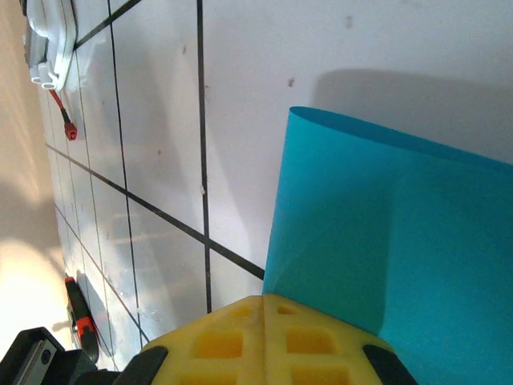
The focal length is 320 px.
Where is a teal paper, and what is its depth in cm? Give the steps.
Position in the image: (393, 232)
Opposite edges: (387, 340), (417, 138)
Size in pixels = sqrt((417 - 387)^2 + (340 - 138)^2) = 204 px
Real size: about 4.0 cm
Distance = focal length * real size / size in pixels = 320 * 4.0 / 204 = 6.3 cm
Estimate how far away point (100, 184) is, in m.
0.254
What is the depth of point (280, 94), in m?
0.082
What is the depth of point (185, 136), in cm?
12.7
